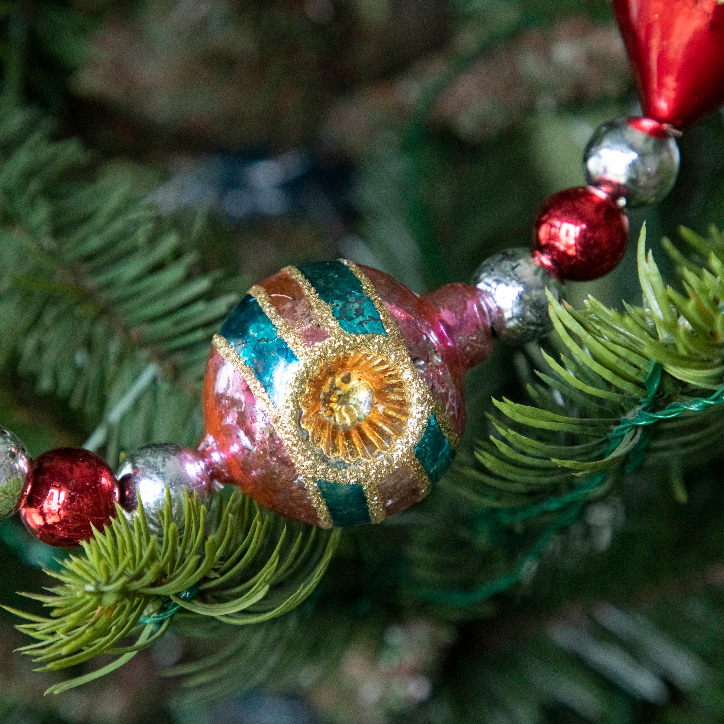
The vector from the striped glass finial ornament at pixel <342, 390> to the crackled silver bead at pixel <162, 476> has a length of 2.5 cm.
The span of the red mercury glass bead at pixel <69, 497> from edge to edge is 1.2 cm.
The striped glass finial ornament at pixel <342, 390> is roughly 3.4 cm across.
Measured across, the crackled silver bead at pixel <162, 476> comes to 1.2 cm.
From where the picture was taken, the red mercury glass bead at pixel <69, 497> is about 12.1 cm away.
The crackled silver bead at pixel <162, 476> sits 12.3 cm from the camera.
